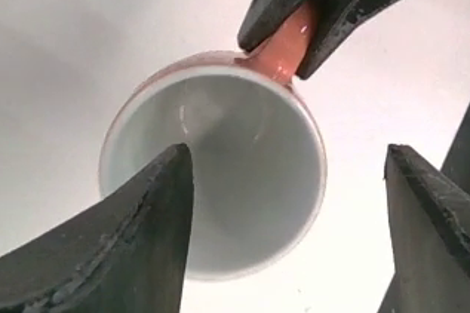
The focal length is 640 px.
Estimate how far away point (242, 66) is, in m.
0.185
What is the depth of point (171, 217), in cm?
11.7
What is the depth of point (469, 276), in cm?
7.5
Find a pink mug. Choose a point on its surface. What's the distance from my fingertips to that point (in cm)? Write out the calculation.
Where the fingertips would meet: pixel (290, 160), depth ≈ 14.9 cm
Pink mug: pixel (221, 104), depth ≈ 20.0 cm
Ahead = object depth - fingertip depth = 20.0 - 14.9 = 5.1 cm
Right of the fingertips ≈ -2.2 cm
Down from the fingertips ≈ -1.1 cm
Total distance = √(ahead² + right² + down²) = √(5.1² + (-2.2)² + (-1.1)²) = 5.7 cm
